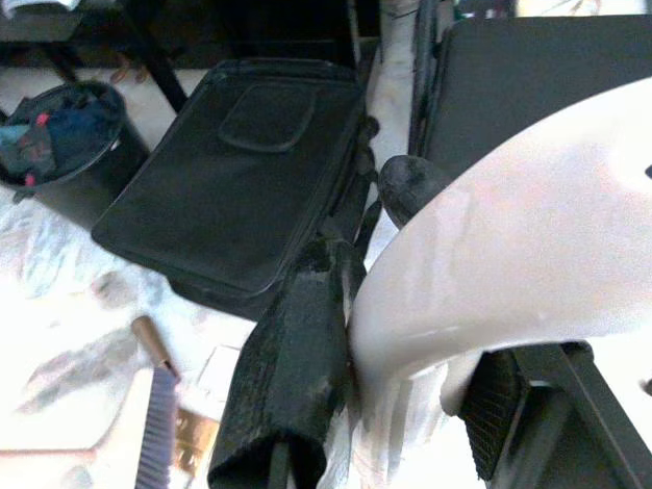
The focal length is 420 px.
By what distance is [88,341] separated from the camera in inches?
35.20

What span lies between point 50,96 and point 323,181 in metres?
0.639

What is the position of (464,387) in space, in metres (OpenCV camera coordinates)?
(0.023, 0.023, 0.068)

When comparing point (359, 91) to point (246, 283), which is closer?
point (246, 283)

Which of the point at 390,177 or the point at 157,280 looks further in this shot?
the point at 157,280

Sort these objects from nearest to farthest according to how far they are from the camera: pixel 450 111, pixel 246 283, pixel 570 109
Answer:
pixel 570 109
pixel 450 111
pixel 246 283

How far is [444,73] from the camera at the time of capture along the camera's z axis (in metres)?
0.531

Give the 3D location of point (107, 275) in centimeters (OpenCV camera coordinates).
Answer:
(-50.6, 7.1, 96.4)

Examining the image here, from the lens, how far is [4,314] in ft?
3.153

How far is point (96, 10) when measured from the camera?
66.6cm

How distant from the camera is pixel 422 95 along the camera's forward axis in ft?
1.770

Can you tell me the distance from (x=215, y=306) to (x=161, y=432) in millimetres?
256

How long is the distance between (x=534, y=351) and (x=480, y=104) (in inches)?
19.49

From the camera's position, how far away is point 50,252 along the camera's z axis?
102.4cm

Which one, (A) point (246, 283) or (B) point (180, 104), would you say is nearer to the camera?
(A) point (246, 283)

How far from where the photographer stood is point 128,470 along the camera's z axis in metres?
0.570

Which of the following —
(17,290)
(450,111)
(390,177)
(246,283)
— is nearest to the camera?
(390,177)

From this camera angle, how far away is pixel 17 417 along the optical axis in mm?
844

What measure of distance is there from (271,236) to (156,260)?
7.68 inches

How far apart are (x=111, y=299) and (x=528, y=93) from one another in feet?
2.949

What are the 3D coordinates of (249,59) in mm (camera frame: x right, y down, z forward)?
(-163, -395, 881)

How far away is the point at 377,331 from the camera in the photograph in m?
0.062
